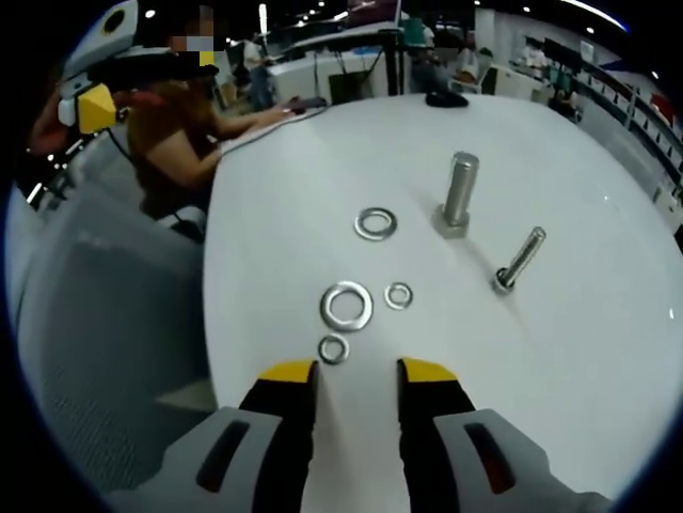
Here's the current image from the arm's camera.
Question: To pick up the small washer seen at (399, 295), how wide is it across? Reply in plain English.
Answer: That'd be about 1.9 centimetres.

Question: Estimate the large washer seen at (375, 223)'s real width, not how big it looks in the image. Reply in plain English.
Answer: About 3.6 centimetres across.

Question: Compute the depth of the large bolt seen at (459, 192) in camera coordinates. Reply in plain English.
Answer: Looks like 14.1 centimetres.

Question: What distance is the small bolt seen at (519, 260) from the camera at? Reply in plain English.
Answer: 11.3 centimetres from the camera.

